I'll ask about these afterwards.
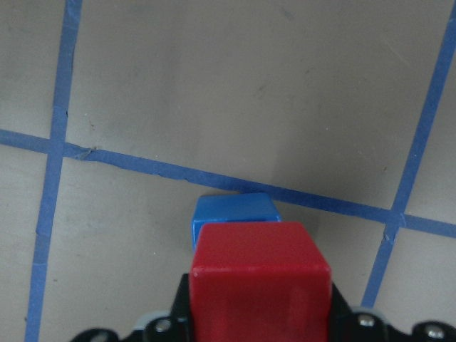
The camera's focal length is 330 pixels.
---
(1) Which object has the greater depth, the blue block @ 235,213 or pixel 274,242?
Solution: The blue block @ 235,213.
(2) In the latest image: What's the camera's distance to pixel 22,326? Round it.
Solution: 9 in.
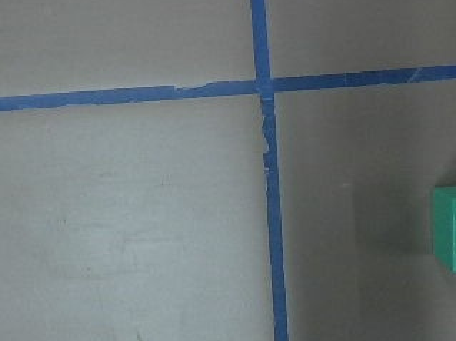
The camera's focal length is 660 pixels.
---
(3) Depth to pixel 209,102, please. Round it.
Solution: 18 in.
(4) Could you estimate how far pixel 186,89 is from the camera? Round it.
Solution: 18 in.
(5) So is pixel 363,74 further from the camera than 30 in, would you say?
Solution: No.
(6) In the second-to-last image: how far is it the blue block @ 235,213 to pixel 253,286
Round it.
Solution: 3 in.
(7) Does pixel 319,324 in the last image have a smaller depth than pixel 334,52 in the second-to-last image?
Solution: No.
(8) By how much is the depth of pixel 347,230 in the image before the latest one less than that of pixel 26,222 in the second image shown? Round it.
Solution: 10 in.
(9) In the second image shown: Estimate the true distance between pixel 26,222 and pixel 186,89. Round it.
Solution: 6 in.
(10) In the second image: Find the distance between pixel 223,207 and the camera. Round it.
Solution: 19 in.
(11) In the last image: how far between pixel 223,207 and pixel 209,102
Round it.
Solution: 3 in.
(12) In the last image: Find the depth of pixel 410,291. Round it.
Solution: 19 in.
